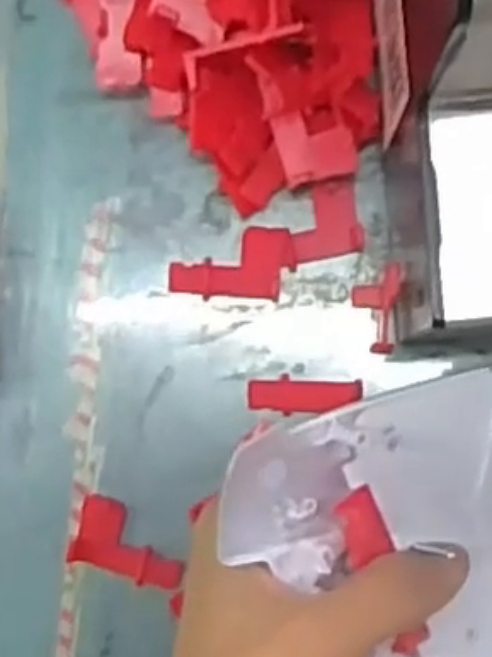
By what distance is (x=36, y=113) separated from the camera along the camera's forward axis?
35.2 cm

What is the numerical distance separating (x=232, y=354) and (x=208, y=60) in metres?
0.091

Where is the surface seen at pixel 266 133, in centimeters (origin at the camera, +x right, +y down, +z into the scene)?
(0.6, -6.0, 33.7)

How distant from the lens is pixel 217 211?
0.349m

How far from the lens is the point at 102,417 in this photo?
347 mm

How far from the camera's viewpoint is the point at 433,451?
0.918 feet

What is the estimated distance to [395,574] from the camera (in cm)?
26.6

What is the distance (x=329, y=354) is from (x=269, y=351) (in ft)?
0.065

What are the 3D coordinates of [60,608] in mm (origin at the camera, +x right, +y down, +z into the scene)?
(-63, 94, 343)

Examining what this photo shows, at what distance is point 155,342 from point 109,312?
0.059 feet

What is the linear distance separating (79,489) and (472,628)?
0.137 meters

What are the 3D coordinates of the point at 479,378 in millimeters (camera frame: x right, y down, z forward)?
(63, 14, 281)

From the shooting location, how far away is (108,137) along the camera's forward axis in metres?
0.351

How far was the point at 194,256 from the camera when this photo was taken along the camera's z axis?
1.141 feet

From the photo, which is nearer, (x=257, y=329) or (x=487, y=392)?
(x=487, y=392)

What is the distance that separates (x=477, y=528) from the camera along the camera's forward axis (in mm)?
283

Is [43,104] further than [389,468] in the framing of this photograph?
Yes

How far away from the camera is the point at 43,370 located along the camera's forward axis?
348 millimetres

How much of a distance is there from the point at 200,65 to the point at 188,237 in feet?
0.183

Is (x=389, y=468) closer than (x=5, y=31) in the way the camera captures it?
Yes
